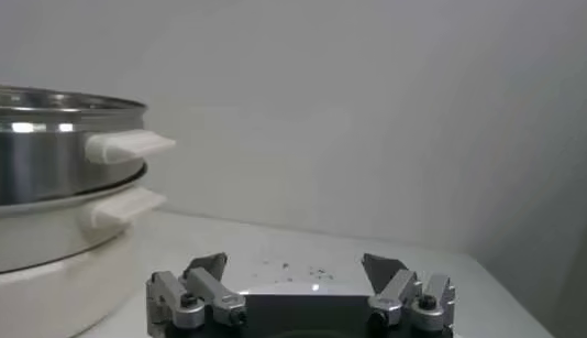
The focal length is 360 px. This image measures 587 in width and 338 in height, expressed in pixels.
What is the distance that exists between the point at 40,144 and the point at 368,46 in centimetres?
49.9

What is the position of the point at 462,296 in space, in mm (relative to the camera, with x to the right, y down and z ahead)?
(247, 187, 533)

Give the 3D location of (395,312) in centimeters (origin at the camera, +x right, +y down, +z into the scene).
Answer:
(4.2, 5.9, 14.9)

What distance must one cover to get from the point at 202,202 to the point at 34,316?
0.400 m

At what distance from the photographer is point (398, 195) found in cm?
64.8

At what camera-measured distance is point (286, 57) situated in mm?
620

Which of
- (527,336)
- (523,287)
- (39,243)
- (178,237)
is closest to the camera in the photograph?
(39,243)

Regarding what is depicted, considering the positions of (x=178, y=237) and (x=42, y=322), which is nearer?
(x=42, y=322)

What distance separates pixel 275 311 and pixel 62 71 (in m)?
0.717

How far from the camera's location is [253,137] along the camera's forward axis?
2.137 ft

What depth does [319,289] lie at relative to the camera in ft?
1.644

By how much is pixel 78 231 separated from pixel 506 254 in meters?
0.672

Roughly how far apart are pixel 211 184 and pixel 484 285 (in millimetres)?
495

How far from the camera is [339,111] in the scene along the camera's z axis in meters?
0.628

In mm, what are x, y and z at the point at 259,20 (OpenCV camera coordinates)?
(-58, -252, 614)

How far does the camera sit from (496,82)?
1.950ft

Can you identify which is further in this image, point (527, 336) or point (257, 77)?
point (257, 77)

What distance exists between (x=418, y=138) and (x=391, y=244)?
199 mm

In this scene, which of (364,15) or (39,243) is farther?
(364,15)

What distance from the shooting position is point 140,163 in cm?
40.0

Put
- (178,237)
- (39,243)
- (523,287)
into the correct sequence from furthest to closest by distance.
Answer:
(523,287), (178,237), (39,243)

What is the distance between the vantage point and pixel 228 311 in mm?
142

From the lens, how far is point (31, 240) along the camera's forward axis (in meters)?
0.280
